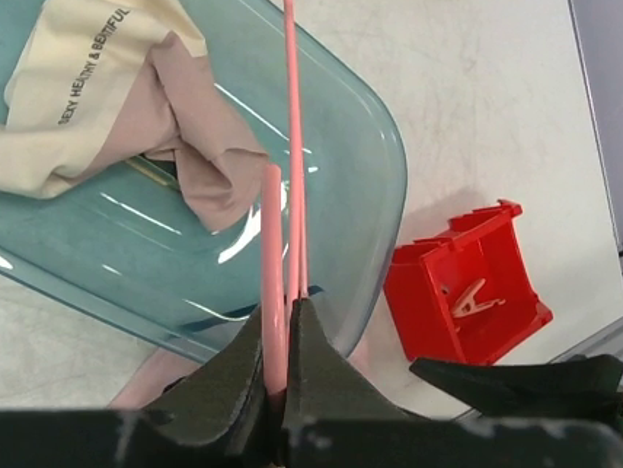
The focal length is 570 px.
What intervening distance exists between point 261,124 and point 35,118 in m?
0.181

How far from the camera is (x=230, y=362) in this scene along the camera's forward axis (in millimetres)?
98

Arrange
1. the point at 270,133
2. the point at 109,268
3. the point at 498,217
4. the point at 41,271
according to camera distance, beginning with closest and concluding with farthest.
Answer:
the point at 41,271 < the point at 109,268 < the point at 270,133 < the point at 498,217

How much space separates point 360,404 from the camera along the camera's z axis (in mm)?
80

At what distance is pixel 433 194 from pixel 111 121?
345mm

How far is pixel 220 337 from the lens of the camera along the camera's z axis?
0.451 meters

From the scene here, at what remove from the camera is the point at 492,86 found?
660mm

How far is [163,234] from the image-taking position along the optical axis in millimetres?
433

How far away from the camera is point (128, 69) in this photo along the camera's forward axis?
1.294 feet

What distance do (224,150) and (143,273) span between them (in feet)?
0.357

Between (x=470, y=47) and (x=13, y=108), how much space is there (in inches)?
18.90

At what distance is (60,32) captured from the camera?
1.272ft

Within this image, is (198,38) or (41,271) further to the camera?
(198,38)

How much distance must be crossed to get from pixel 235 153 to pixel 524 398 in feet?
0.853

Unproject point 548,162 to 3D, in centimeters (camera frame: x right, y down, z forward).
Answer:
(29.3, -8.8, 70.8)

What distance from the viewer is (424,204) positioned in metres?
0.586

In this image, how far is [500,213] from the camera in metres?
0.540

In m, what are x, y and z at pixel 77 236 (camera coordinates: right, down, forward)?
(-0.163, 0.002, 0.400)

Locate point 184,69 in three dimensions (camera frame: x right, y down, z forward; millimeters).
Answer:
(-87, -112, 393)

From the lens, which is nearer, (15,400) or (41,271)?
(41,271)

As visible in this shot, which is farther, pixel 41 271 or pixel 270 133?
pixel 270 133

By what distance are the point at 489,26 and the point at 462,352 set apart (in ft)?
1.252

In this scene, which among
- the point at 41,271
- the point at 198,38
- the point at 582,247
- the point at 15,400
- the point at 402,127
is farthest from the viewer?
the point at 582,247
